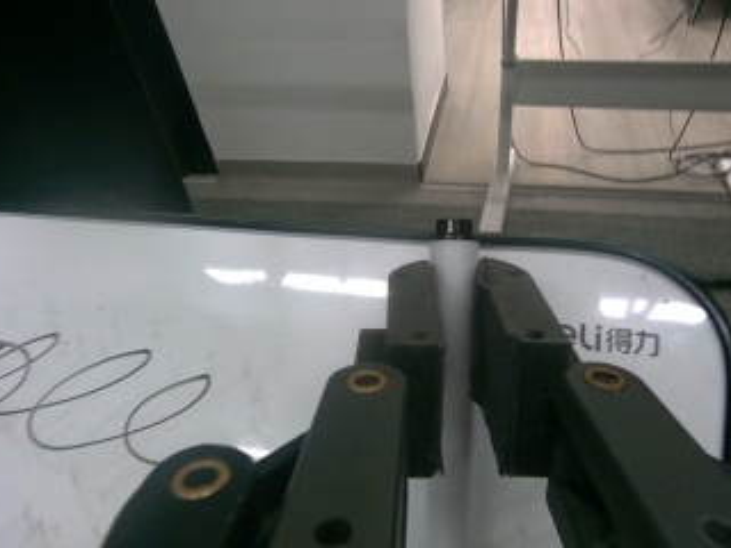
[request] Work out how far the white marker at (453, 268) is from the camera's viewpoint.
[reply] 0.097 metres.
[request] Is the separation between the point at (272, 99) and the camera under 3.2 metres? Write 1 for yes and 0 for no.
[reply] 1
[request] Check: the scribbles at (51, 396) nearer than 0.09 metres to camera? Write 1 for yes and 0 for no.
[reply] 0
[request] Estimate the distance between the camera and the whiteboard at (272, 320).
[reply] 0.133 metres.
